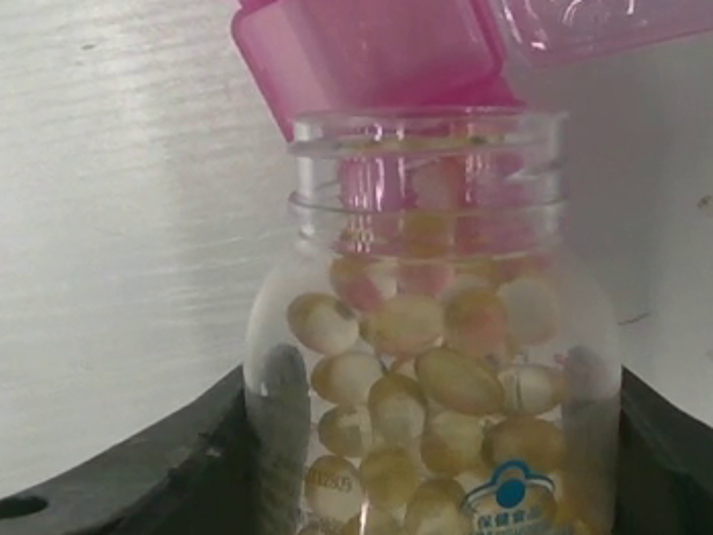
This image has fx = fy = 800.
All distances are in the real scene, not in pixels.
Euclidean the spot at pixel (709, 231)–the spot at pixel (440, 499): 9.9 cm
farther from camera (the spot at pixel (622, 421) vs the spot at pixel (156, 35)): the spot at pixel (156, 35)
deeper object, the spot at pixel (709, 231) vs the spot at pixel (440, 499): the spot at pixel (709, 231)
line length the spot at pixel (1, 103) to the spot at pixel (156, 35): 3.4 cm
depth of the spot at pixel (1, 103): 15.9 cm
the spot at pixel (274, 131) camera depth: 15.6 cm
depth at the spot at pixel (673, 205): 15.6 cm
Euclidean distance the spot at pixel (673, 205) to the spot at pixel (274, 131): 8.1 cm
